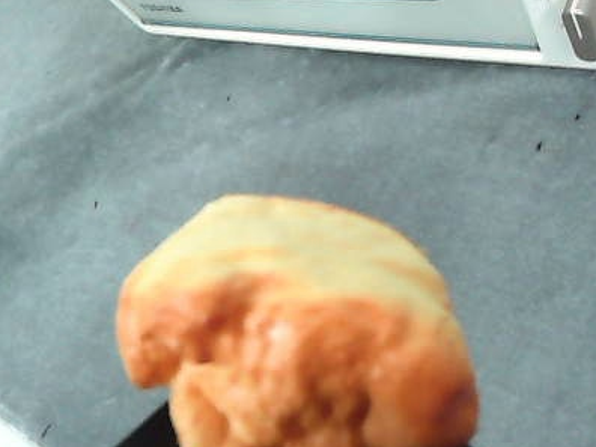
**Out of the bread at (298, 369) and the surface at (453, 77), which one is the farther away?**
surface at (453, 77)

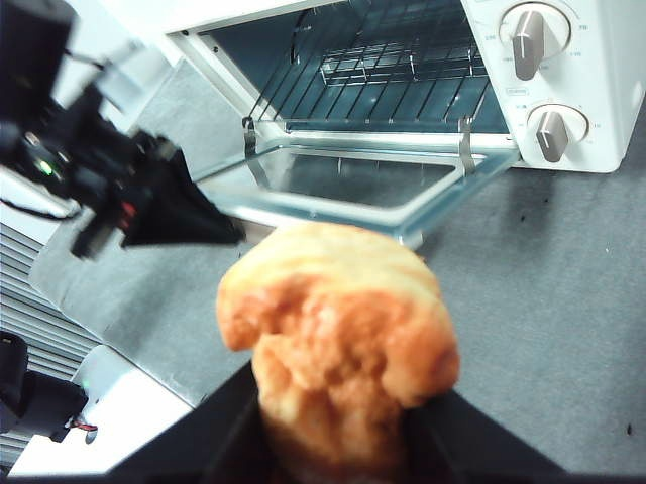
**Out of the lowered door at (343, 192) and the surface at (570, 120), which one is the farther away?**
lowered door at (343, 192)

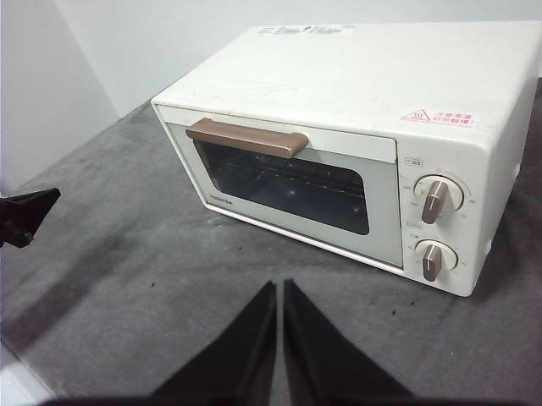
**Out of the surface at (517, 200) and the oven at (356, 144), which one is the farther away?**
surface at (517, 200)

